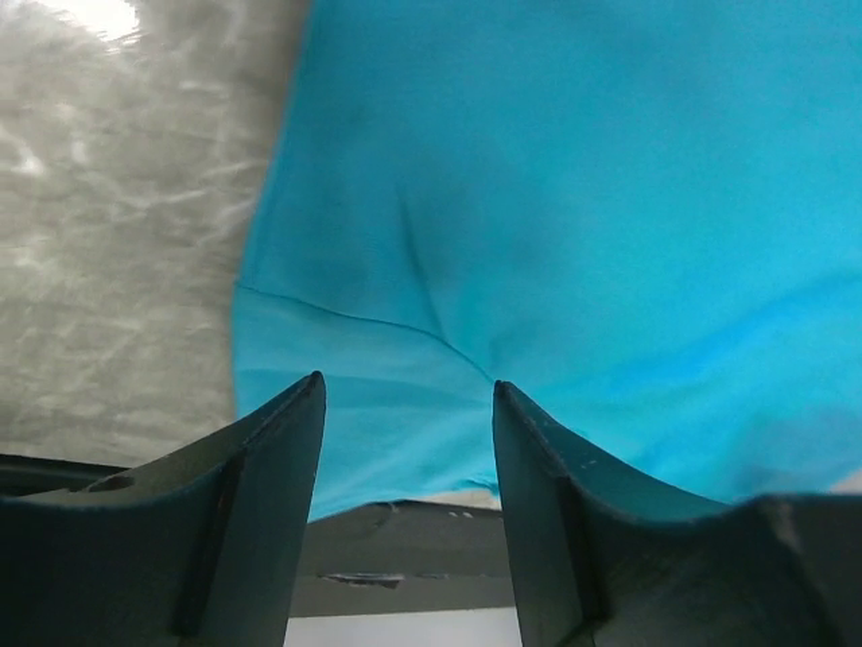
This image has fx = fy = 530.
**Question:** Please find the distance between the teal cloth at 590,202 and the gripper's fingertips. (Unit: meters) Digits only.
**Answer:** 0.094

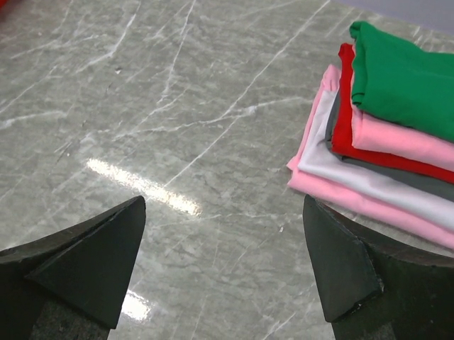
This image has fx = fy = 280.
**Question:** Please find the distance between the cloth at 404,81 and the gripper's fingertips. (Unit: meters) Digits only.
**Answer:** 0.251

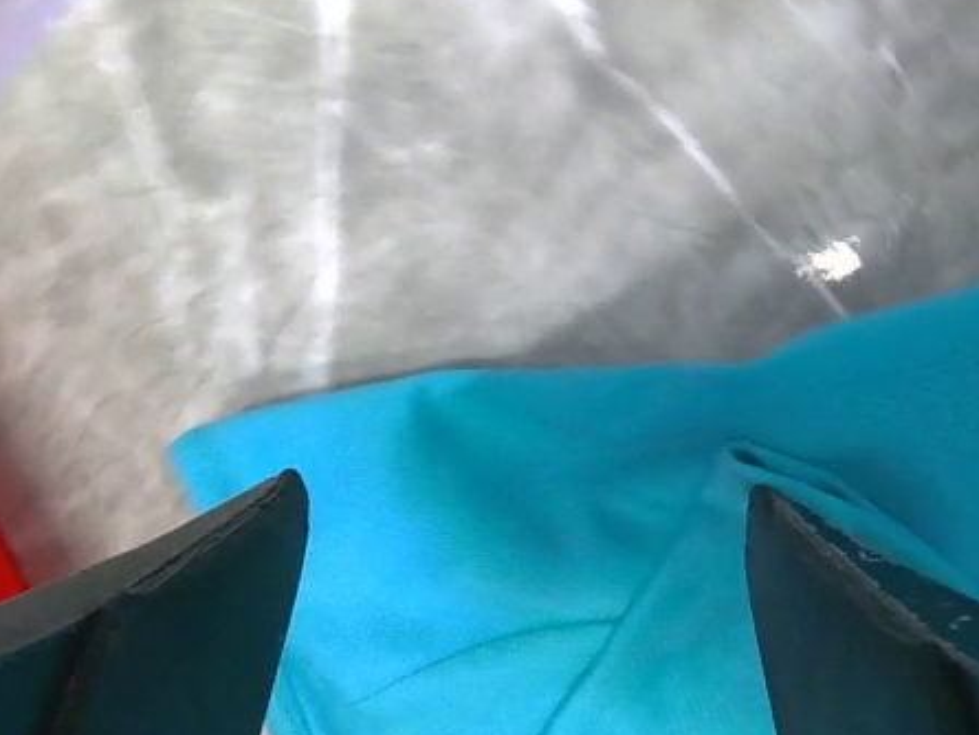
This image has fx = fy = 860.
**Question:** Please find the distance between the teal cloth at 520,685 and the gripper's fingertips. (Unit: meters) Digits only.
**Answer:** 0.065

